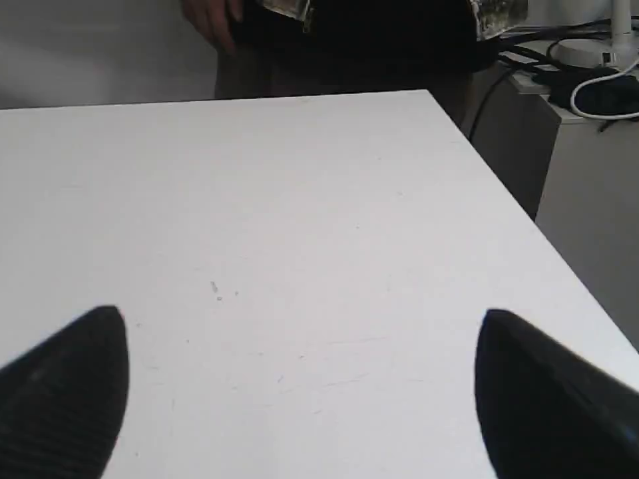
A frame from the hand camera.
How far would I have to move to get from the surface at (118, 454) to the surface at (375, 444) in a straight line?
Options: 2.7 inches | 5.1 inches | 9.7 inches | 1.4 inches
5.1 inches
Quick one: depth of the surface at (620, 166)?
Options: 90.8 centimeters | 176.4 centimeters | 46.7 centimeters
90.8 centimeters
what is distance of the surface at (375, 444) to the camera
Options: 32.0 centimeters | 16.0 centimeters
32.0 centimeters
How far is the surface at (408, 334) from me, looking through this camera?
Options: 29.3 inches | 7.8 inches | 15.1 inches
15.1 inches
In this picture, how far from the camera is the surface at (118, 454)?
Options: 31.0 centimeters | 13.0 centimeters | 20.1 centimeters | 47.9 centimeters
31.0 centimeters
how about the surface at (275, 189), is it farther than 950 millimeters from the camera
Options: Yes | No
No
